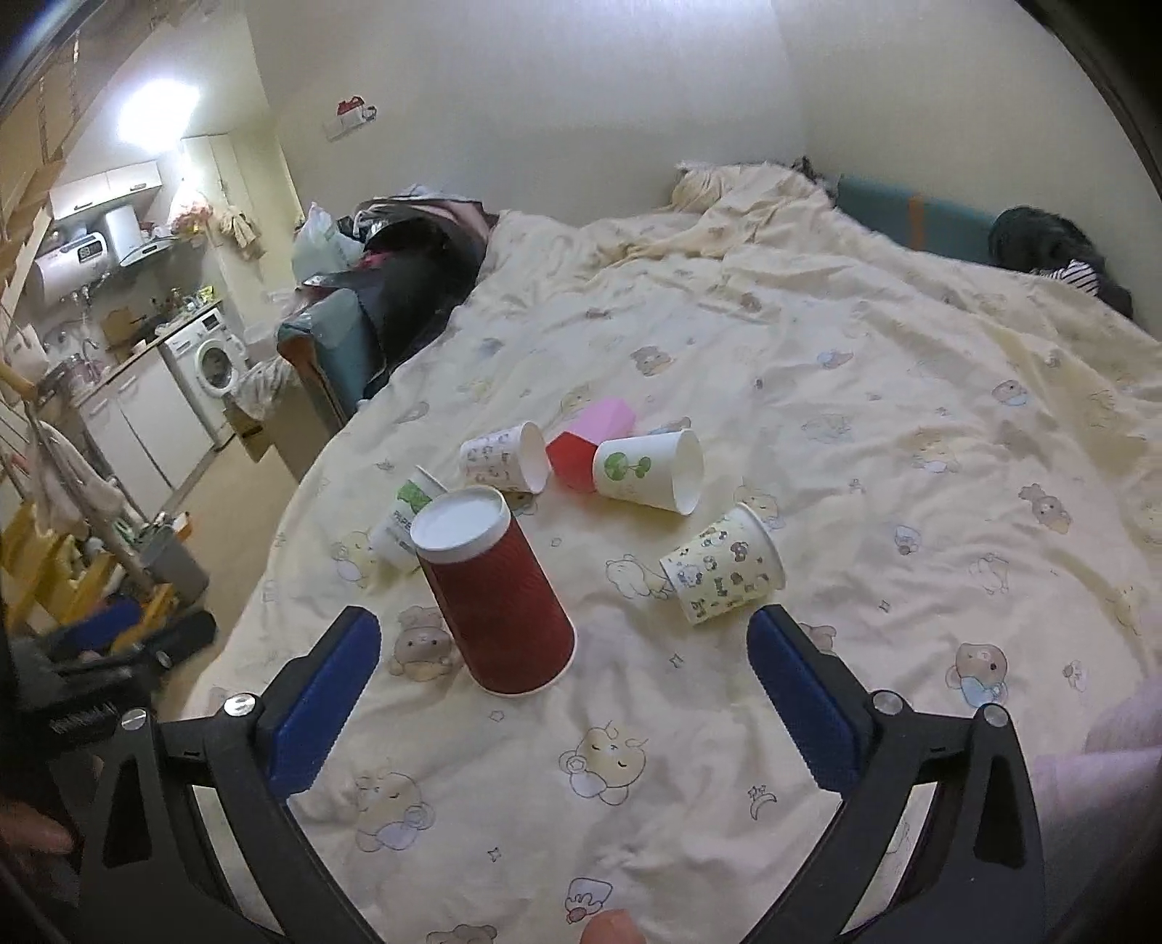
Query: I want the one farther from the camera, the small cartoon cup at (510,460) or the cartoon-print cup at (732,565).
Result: the small cartoon cup
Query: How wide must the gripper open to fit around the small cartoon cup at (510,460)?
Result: 5.8 cm
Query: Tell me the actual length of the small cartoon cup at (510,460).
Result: 8.3 cm
